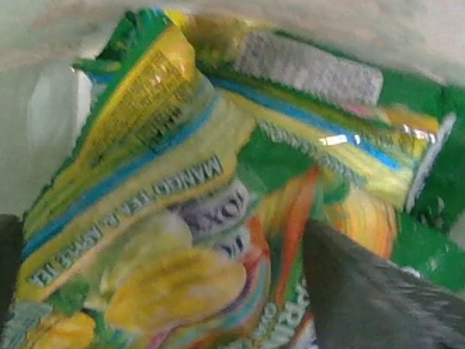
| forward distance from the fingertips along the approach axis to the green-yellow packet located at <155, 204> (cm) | 1.6 |
